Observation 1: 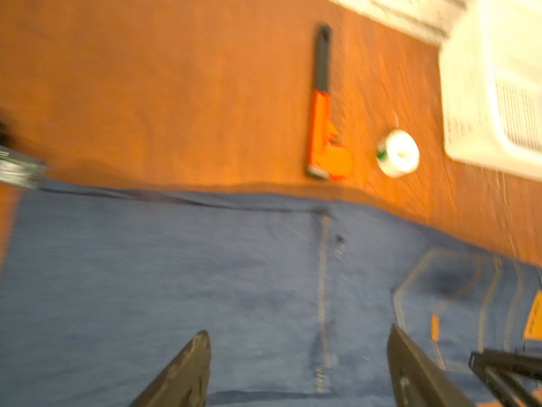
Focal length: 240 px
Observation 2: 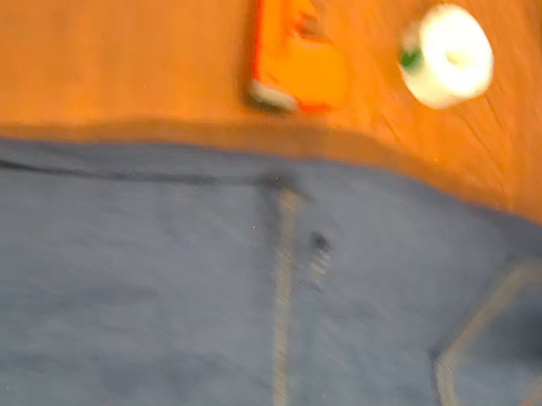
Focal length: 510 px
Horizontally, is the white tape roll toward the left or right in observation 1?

right

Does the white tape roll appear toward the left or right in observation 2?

right

